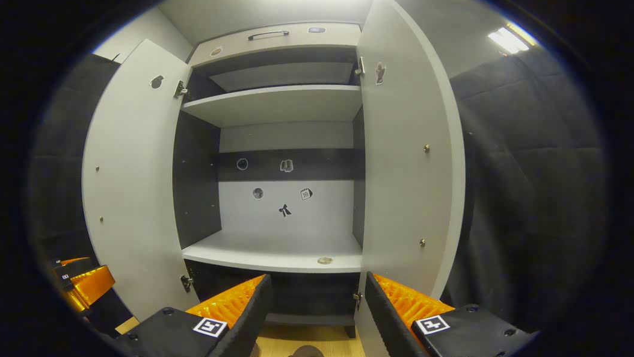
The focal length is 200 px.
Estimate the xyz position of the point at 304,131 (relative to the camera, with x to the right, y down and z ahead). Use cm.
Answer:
(-4.7, -19.5, 67.9)

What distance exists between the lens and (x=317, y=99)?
0.482 m

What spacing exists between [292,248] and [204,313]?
1.483 ft

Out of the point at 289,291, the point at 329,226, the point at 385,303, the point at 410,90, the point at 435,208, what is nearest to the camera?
the point at 385,303

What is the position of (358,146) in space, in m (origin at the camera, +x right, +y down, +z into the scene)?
(0.126, -0.113, 0.575)

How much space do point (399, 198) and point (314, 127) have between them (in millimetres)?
537

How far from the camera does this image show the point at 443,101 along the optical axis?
114 millimetres

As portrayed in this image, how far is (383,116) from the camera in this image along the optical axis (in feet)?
0.862

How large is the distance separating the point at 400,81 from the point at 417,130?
81 millimetres

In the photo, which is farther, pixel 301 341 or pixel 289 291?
pixel 289 291

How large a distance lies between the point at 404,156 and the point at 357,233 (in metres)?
0.426

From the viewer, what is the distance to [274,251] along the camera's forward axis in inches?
18.32

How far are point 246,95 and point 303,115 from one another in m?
0.230

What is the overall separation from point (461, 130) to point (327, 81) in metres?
0.665

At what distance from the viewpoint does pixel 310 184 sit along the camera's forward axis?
2.201ft

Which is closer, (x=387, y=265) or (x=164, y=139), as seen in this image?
(x=387, y=265)

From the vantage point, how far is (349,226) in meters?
0.662

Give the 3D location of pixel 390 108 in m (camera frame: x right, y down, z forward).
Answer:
(0.099, -0.110, 0.234)

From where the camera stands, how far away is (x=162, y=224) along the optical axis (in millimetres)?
337

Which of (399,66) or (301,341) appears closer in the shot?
(399,66)

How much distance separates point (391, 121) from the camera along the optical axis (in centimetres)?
23.3

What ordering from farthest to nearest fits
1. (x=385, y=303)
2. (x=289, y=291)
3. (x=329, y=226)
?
1. (x=329, y=226)
2. (x=289, y=291)
3. (x=385, y=303)

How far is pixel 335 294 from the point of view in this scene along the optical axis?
0.487 meters
